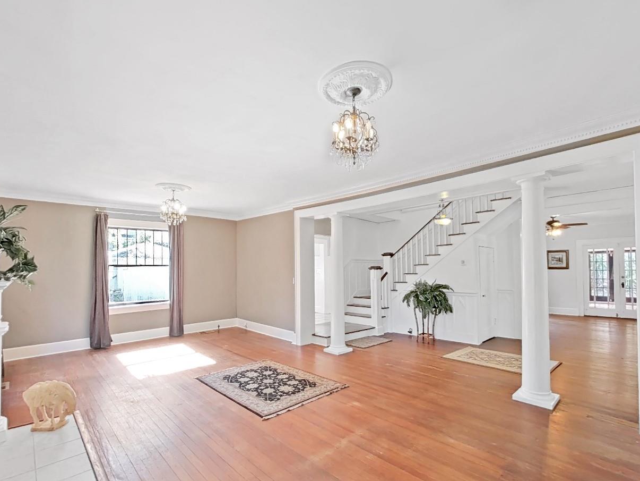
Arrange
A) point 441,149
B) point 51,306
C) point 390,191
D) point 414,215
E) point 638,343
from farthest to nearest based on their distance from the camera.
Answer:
1. point 414,215
2. point 51,306
3. point 390,191
4. point 441,149
5. point 638,343

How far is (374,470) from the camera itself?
7.39ft

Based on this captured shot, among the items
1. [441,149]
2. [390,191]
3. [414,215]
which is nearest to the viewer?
[441,149]

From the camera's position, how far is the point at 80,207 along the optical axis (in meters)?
6.03

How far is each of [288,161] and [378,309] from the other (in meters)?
4.16

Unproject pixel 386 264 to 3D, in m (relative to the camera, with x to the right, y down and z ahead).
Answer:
(1.48, 0.56, 7.34)

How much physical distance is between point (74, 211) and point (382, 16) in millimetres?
6288

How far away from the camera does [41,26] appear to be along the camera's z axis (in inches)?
69.4

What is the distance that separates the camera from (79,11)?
166cm

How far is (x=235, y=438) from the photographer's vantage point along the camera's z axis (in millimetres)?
2740

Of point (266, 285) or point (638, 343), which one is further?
point (266, 285)

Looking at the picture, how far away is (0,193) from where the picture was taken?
211 inches

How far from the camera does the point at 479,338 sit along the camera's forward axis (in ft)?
19.1

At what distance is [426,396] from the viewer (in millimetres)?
3531

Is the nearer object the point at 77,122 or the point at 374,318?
the point at 77,122

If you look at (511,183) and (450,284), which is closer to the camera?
(511,183)

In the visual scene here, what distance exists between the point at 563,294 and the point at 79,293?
38.0 ft

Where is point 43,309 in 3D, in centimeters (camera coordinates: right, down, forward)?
(-453, 116, 554)

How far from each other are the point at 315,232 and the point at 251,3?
619 cm

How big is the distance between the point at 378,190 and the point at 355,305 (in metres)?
3.52

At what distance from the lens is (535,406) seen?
3.22 m

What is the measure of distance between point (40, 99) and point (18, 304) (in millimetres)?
4484

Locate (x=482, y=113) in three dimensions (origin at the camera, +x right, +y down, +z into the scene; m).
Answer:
(1.29, -0.98, 2.68)
